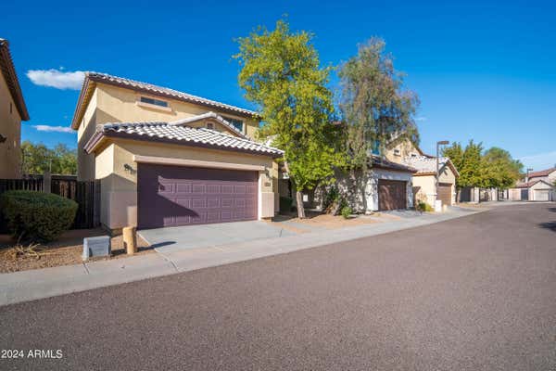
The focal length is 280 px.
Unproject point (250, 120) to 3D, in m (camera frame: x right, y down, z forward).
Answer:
(-2.05, -4.89, 20.89)

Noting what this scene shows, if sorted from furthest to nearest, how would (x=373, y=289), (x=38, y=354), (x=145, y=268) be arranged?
(x=145, y=268)
(x=373, y=289)
(x=38, y=354)

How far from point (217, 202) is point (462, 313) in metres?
10.2

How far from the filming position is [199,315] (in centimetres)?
400

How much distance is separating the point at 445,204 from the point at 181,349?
102ft

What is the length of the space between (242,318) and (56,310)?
2841 mm

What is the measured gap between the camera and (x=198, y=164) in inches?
468

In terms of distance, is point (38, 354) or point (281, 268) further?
point (281, 268)

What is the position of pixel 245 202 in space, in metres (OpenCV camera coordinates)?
(-1.61, 0.84, 13.63)

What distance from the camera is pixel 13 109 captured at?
16.7 meters

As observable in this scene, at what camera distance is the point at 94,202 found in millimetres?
11773

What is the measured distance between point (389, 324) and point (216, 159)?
33.4 ft

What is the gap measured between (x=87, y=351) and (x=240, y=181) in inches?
419

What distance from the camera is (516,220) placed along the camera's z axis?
1775cm

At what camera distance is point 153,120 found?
53.8ft

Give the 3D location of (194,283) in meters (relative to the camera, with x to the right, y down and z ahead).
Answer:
(-1.63, 1.91, 5.44)

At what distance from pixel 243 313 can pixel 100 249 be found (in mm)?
5039

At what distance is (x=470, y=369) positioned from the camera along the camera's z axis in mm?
2830

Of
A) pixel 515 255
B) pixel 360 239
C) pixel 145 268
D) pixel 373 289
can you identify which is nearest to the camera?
pixel 373 289

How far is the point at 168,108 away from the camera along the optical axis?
16.9 meters

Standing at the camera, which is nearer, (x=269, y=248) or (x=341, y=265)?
(x=341, y=265)

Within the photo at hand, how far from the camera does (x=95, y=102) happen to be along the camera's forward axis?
585 inches

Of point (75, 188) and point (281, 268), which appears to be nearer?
point (281, 268)
